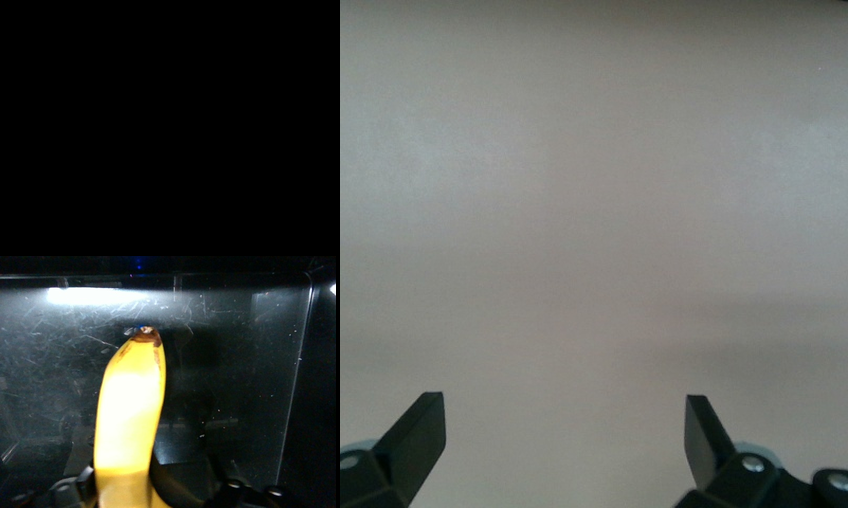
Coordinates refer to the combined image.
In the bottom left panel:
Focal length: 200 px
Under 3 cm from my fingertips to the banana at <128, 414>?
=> nope
